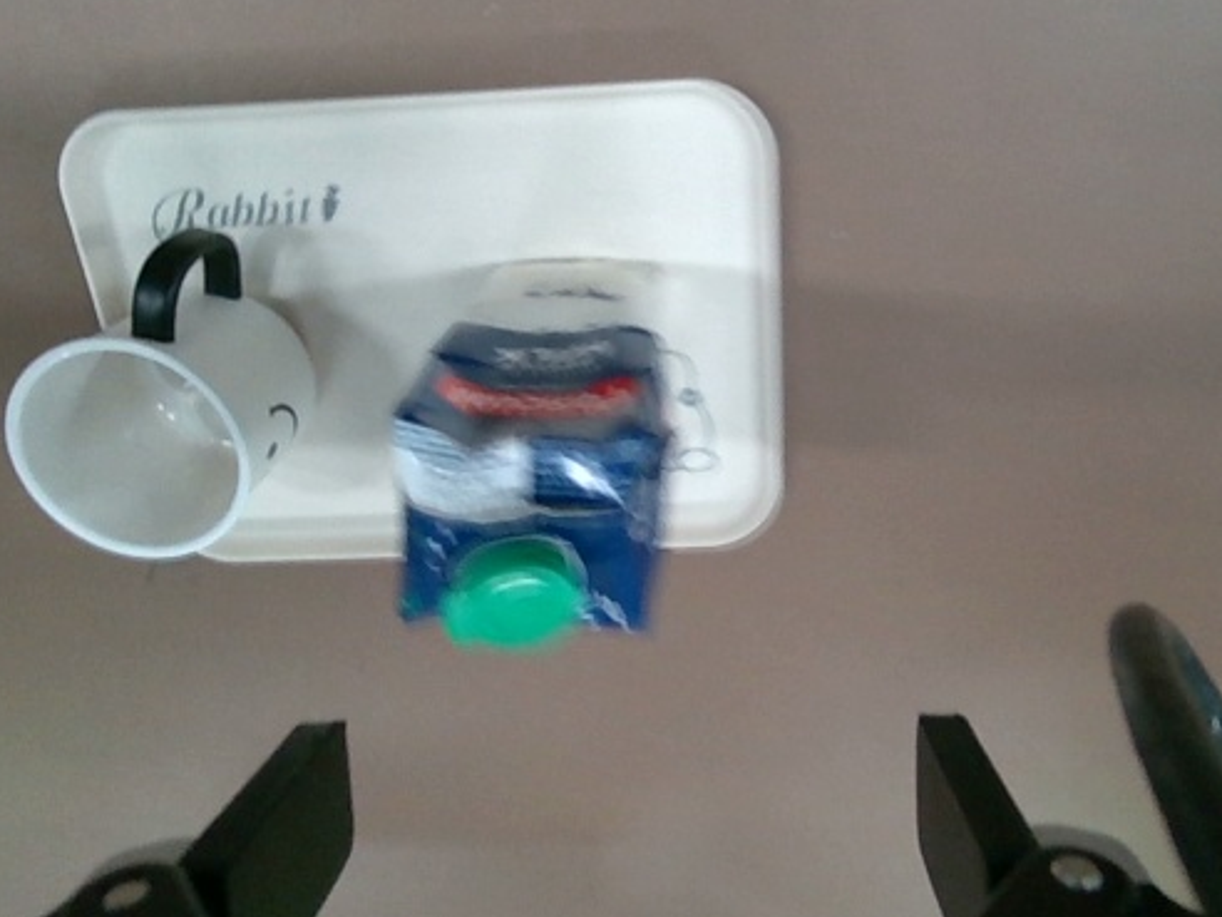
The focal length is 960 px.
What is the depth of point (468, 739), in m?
0.55
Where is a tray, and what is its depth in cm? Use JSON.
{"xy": [368, 214], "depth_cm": 42.6}
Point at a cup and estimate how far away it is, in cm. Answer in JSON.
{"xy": [147, 428], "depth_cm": 43.8}
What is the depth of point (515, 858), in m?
0.58
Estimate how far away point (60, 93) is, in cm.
41.2
